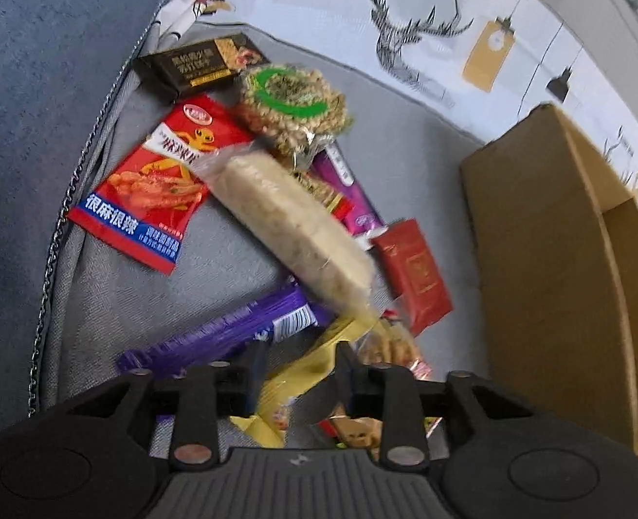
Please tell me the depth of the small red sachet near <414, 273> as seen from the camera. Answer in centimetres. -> 25.8 centimetres
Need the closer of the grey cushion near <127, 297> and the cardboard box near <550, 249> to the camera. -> The grey cushion
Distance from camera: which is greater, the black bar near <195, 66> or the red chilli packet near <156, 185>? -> The black bar
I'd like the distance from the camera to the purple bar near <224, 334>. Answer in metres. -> 0.164 metres
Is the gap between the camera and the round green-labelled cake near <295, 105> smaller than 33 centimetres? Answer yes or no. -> Yes
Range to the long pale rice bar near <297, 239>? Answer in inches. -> 7.9 inches
